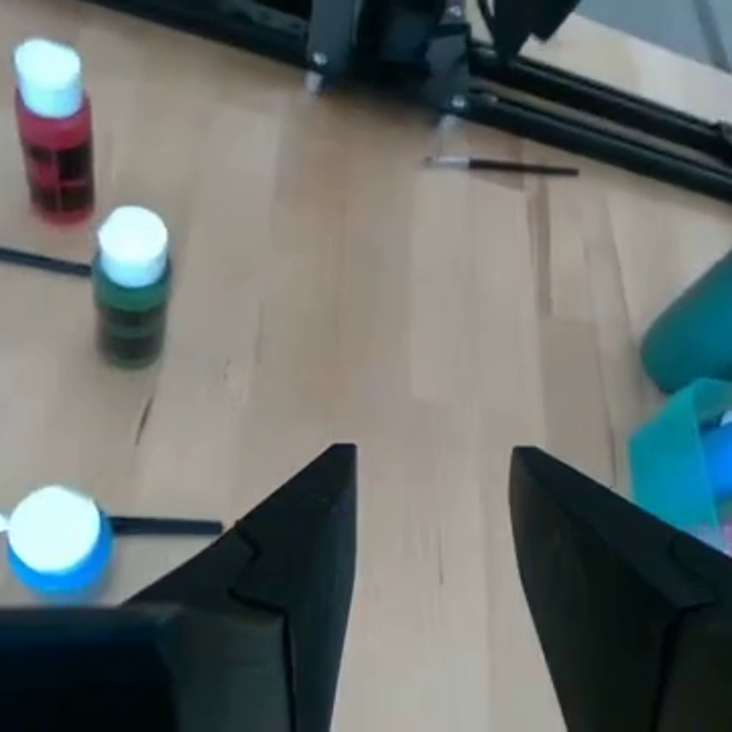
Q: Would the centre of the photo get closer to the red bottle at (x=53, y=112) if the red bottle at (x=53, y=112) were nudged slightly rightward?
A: Yes
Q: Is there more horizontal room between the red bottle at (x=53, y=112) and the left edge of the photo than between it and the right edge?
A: No
